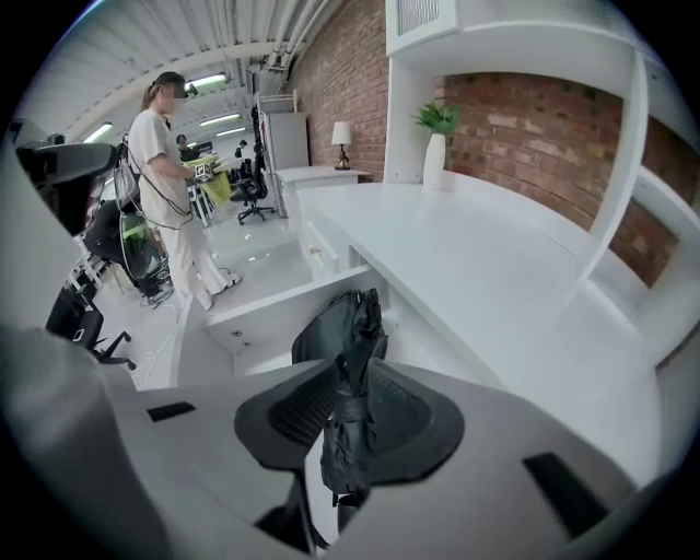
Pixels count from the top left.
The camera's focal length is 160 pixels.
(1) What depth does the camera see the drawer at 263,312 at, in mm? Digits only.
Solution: 204
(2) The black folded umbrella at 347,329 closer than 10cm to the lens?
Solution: nope
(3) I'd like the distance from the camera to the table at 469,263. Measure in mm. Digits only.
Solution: 203
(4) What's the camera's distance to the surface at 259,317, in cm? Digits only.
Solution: 20.7
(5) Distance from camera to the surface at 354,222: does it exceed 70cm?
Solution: nope
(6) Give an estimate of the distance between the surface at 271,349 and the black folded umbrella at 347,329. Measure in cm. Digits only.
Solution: 15.0
